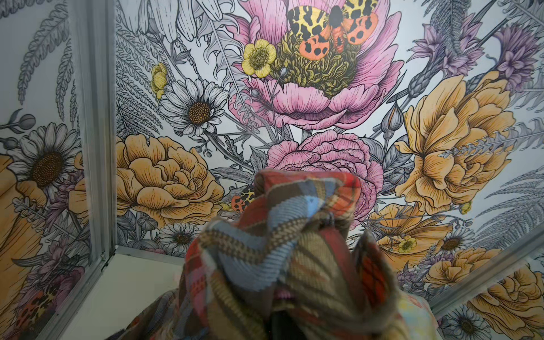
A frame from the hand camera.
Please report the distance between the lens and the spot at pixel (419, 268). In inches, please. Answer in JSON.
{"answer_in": 26}
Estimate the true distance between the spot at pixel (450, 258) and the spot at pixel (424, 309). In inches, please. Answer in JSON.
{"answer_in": 7}
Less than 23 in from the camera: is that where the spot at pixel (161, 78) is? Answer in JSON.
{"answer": true}
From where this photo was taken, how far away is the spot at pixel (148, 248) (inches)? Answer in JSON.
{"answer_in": 22}
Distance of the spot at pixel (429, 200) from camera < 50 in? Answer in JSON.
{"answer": true}
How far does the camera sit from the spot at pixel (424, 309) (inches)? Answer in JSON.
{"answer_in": 23}
